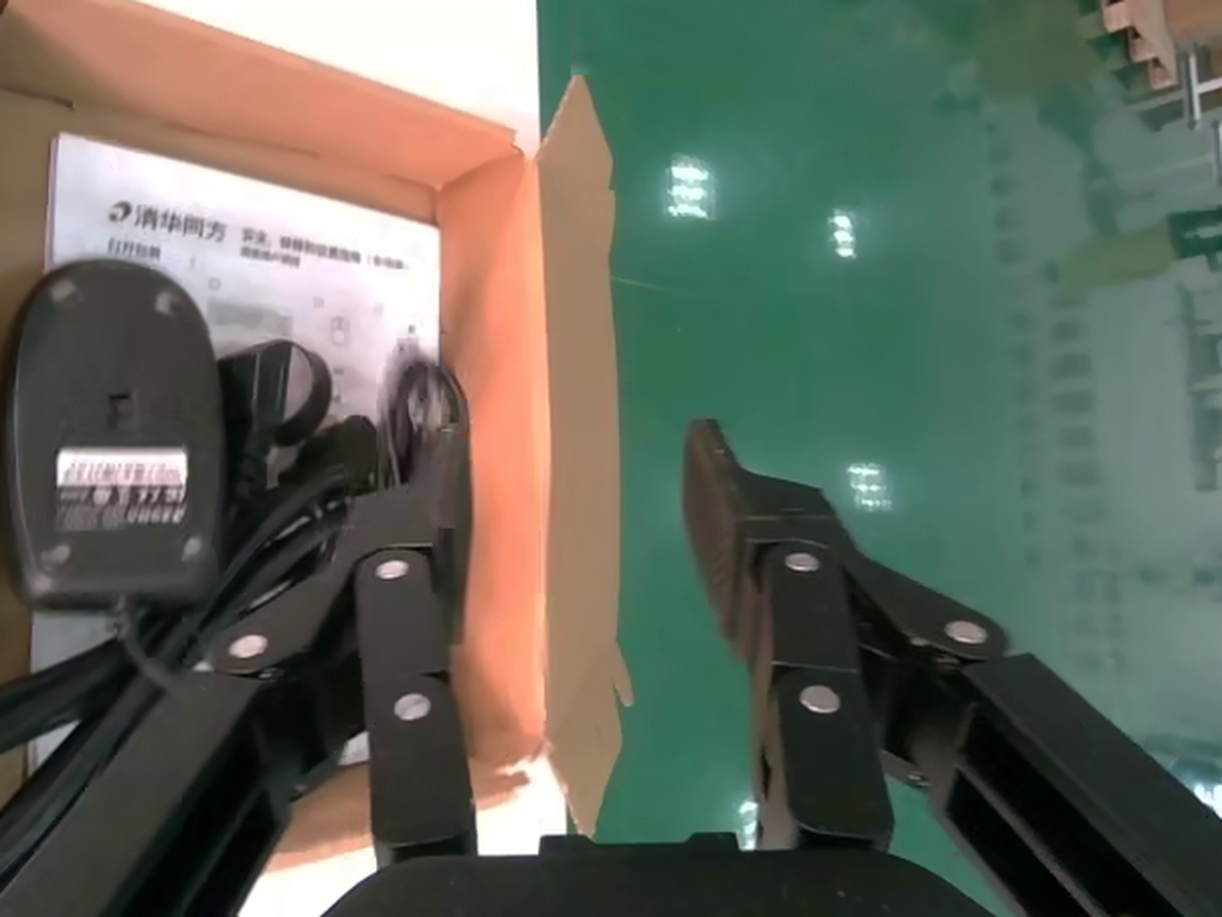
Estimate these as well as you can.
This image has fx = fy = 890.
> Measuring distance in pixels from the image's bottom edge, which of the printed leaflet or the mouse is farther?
the printed leaflet
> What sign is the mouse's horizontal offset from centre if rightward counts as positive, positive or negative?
negative
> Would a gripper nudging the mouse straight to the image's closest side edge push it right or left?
left
